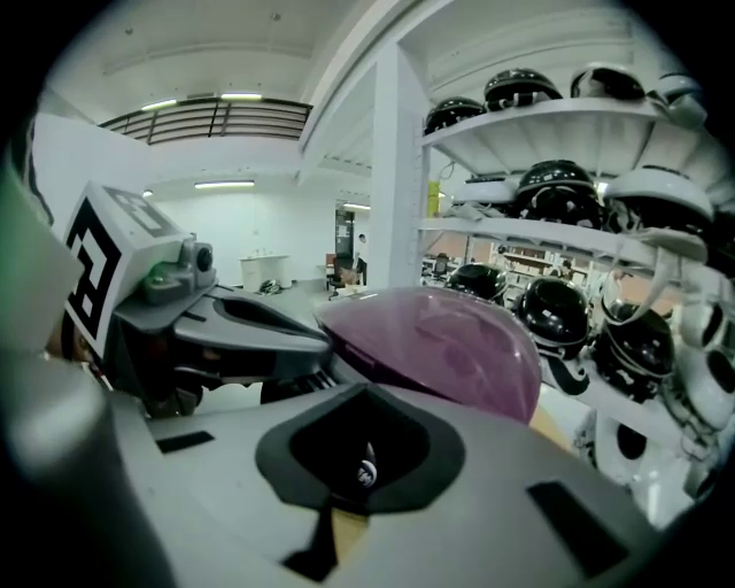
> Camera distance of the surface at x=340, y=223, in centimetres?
~437.2cm
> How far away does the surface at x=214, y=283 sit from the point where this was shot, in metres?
~0.119m
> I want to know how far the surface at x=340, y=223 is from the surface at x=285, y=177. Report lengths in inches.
~69.2in
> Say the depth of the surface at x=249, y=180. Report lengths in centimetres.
~255.8cm
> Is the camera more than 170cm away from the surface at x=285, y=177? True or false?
true
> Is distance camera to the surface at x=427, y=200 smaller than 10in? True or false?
false
